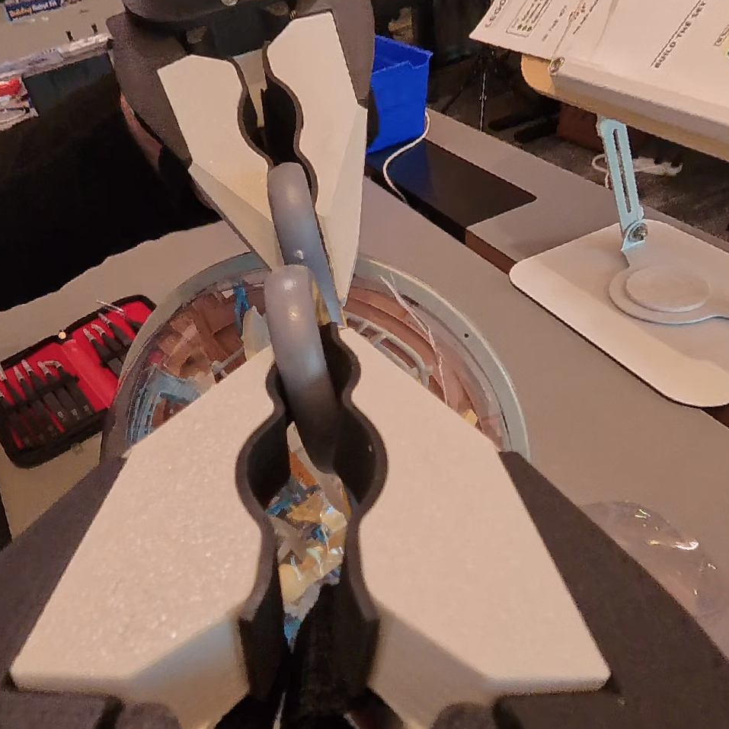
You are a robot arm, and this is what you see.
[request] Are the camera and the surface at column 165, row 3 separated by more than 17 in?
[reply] no
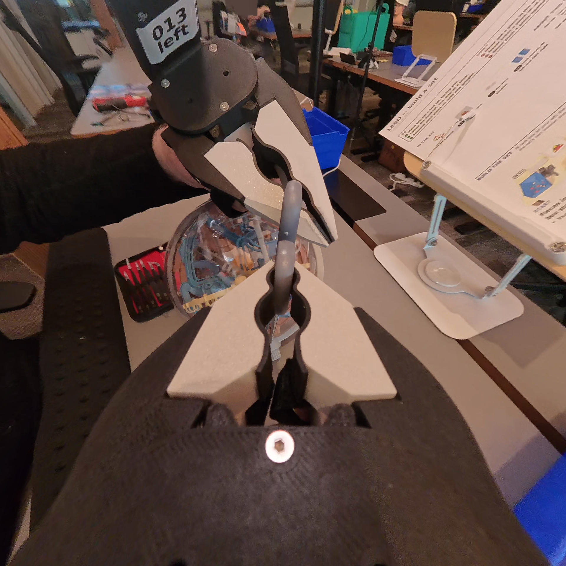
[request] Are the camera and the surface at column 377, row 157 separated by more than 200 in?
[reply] no
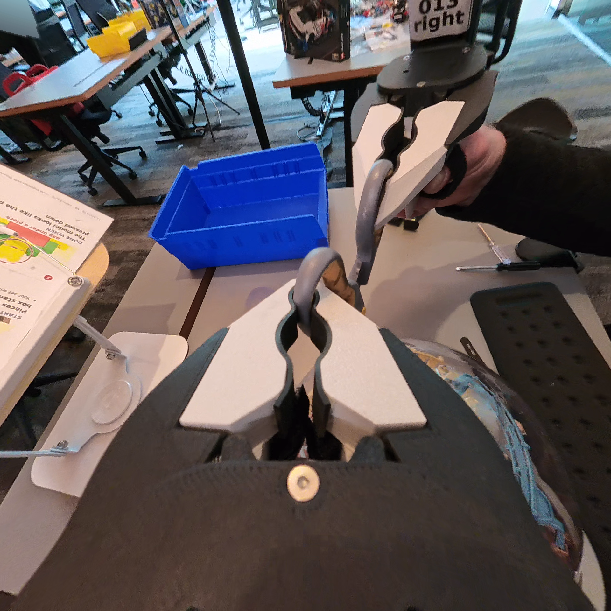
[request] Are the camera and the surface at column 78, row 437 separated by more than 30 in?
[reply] no
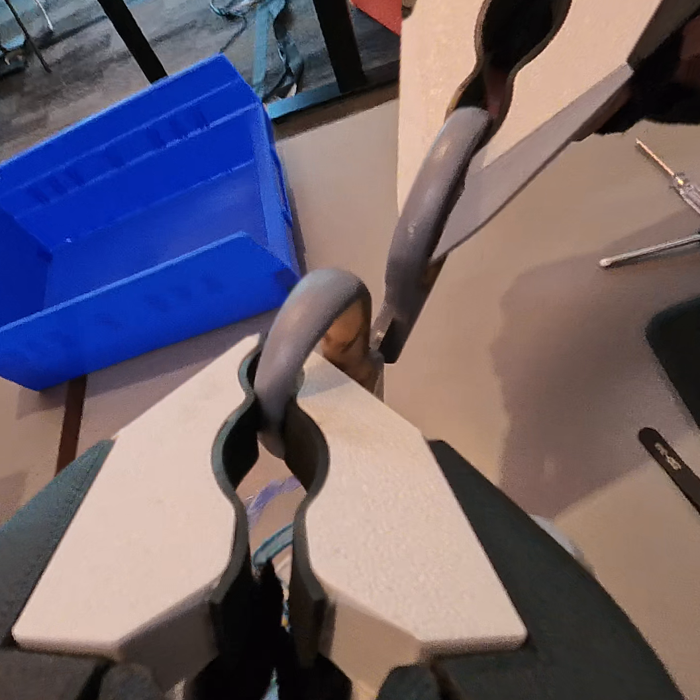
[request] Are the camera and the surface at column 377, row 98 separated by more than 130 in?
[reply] no
